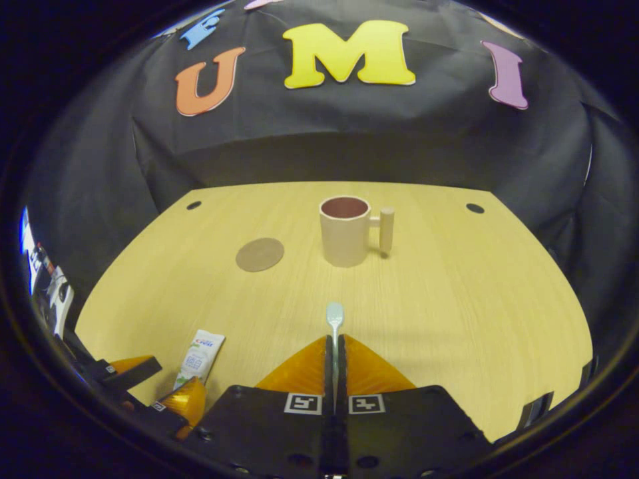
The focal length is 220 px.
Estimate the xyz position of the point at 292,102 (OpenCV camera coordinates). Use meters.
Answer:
(-0.087, -0.442, 0.488)

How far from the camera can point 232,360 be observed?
0.669 feet

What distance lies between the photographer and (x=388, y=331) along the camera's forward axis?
0.23m

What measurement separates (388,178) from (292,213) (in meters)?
0.33

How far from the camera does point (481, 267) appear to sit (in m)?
0.29

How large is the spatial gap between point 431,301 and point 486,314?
0.297 ft

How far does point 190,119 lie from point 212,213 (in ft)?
1.46

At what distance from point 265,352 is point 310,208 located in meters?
0.37

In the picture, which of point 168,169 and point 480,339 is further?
point 168,169

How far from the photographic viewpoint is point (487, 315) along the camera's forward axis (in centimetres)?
21.2

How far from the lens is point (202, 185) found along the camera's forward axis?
2.365 ft

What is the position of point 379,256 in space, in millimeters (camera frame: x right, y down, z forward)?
(99, 32, 339)

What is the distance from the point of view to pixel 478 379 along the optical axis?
5.52 inches

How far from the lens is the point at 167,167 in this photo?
2.215ft

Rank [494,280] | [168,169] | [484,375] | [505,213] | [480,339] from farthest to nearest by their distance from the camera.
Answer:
[168,169] → [505,213] → [494,280] → [480,339] → [484,375]

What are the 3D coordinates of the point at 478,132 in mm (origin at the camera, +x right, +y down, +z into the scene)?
(439, -354, 405)

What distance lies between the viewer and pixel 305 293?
0.29 metres

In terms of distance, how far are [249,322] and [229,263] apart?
143mm

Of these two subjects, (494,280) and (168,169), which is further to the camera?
(168,169)

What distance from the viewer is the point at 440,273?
292mm

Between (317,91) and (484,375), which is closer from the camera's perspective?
(484,375)

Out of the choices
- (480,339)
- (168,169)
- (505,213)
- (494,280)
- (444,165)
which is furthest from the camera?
(168,169)

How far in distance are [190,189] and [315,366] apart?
0.88m
